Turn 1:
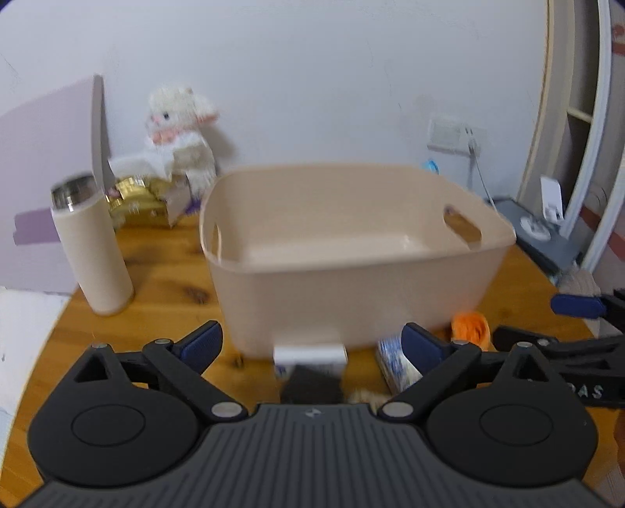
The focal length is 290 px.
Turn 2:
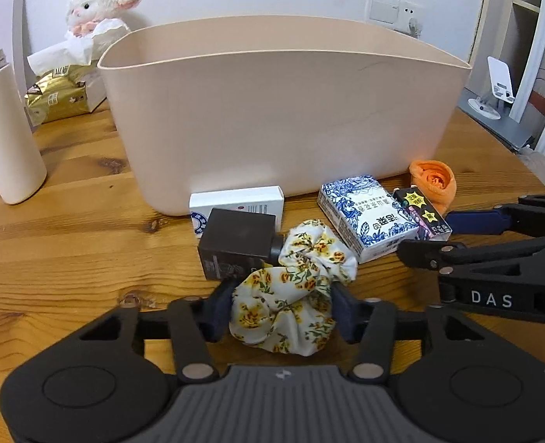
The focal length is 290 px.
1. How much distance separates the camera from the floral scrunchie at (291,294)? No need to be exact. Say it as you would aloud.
thirteen centimetres
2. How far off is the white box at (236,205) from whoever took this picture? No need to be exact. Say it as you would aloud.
eighteen centimetres
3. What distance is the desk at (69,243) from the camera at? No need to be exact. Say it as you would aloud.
nineteen centimetres
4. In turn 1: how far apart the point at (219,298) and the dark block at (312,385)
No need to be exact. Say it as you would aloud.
nine centimetres
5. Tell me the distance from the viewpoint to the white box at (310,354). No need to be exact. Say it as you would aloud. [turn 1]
twenty-three centimetres
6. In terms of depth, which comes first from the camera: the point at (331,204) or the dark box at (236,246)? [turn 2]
the dark box at (236,246)
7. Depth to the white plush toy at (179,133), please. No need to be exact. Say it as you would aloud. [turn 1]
forty-seven centimetres
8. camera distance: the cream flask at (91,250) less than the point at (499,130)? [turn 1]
yep
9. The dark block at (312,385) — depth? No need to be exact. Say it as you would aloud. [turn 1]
twenty centimetres
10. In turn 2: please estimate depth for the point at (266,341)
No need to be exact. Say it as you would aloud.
thirteen centimetres
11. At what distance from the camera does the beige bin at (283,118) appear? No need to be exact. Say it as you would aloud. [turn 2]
sixteen centimetres
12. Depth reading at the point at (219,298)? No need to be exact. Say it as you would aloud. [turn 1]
twenty-one centimetres
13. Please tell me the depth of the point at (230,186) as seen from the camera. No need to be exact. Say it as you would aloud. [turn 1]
thirty-two centimetres
